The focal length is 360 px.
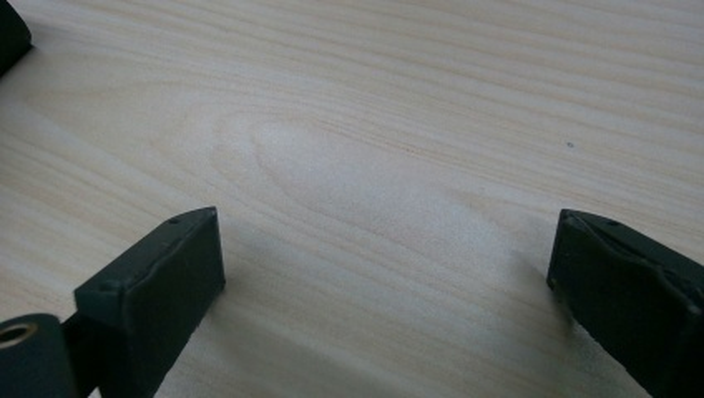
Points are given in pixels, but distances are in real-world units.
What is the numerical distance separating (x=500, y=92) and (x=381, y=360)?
0.099m

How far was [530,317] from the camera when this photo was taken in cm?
9.2

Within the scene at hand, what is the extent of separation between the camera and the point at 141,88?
0.131 m

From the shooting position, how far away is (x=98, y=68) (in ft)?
0.446

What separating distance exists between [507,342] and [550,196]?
4.6 cm

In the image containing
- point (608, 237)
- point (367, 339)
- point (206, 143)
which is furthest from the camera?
point (206, 143)

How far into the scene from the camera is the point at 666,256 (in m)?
0.063

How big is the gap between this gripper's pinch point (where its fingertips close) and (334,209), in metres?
0.015

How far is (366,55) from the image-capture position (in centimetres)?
13.8

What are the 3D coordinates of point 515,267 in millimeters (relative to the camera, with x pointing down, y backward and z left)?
(19, -98, -45)

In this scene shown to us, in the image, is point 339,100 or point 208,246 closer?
point 208,246

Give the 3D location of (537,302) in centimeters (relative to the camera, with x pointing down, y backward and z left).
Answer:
(2.7, -9.4, -4.9)

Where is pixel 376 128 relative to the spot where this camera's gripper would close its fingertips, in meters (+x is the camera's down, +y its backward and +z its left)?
(-0.030, -0.009, 0.001)

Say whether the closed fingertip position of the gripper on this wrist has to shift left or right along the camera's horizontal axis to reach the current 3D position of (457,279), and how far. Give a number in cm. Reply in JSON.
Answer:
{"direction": "right", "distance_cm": 2.0}

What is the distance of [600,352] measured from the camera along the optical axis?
3.47 inches

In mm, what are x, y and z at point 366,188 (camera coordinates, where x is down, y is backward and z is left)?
(-3, -111, -4)

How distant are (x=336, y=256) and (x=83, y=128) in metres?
0.099

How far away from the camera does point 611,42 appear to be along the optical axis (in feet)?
0.459

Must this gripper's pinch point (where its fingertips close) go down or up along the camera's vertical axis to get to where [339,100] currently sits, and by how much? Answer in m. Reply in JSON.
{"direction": "up", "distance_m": 0.041}

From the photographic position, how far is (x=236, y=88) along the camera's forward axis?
0.130 meters

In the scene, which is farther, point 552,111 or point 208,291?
point 552,111

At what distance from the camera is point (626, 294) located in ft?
0.210

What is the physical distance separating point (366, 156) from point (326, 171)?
0.014 metres

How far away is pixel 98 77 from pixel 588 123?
0.579ft

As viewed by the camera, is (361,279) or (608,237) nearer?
(608,237)

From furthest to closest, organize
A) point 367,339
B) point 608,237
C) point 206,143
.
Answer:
point 206,143
point 367,339
point 608,237

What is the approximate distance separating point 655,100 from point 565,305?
0.087m
